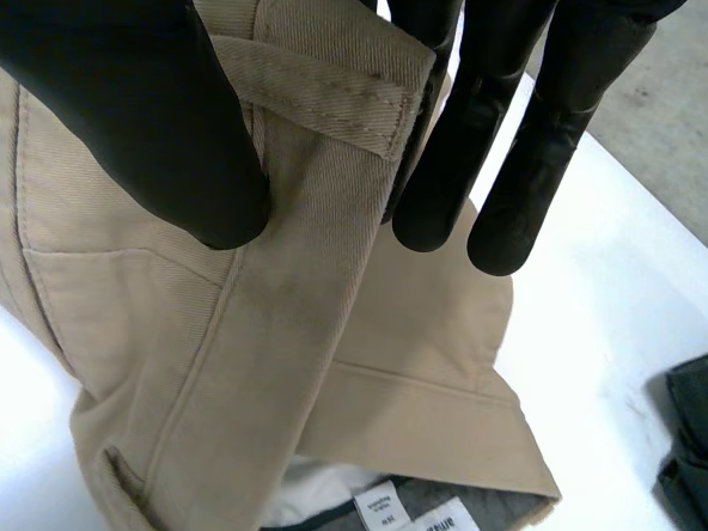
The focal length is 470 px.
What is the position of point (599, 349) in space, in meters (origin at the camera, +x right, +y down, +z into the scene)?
(0.185, 0.063, 0.353)

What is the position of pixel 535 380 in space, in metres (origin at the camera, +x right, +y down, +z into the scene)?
(0.117, 0.074, 0.303)

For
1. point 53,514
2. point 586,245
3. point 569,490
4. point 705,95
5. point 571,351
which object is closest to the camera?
point 53,514

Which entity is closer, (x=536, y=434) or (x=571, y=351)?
(x=536, y=434)

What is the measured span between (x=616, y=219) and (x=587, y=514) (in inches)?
13.68

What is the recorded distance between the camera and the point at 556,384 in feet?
1.018

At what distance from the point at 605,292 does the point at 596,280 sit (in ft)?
0.042

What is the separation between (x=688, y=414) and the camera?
312mm

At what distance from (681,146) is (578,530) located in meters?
0.526

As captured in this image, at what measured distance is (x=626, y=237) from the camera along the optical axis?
0.492 metres

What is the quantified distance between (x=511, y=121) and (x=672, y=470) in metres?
0.373

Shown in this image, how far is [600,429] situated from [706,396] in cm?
7.7

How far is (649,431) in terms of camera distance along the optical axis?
12.82 inches

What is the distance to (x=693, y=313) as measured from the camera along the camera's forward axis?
461 millimetres

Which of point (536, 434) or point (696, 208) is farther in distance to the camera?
point (696, 208)

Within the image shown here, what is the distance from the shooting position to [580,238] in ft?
1.447

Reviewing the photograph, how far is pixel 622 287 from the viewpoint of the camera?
425 millimetres

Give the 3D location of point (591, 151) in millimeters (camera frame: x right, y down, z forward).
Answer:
(306, -147, 603)

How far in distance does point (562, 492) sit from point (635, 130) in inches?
20.63

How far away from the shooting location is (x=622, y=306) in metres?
0.405

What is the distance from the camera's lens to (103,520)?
0.539 ft

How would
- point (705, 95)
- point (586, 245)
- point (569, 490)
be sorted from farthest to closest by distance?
point (705, 95)
point (586, 245)
point (569, 490)

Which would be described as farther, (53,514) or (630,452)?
(630,452)
